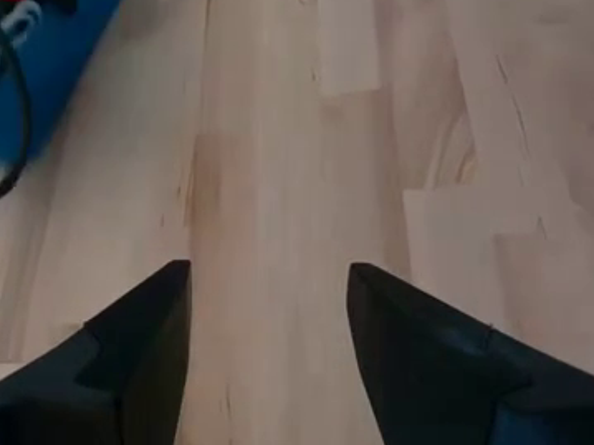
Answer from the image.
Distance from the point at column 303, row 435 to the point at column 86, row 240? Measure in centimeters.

Somewhere around 19.7 centimeters.

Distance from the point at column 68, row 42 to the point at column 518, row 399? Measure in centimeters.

Somewhere around 44.5 centimeters.

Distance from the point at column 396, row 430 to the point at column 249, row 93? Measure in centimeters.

Somewhere around 34.0 centimeters.

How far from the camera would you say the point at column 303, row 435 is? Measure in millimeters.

About 303 millimeters.

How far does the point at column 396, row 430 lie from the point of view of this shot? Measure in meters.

Roughly 0.089 meters from the viewpoint.

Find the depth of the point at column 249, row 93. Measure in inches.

15.7 inches, roughly.

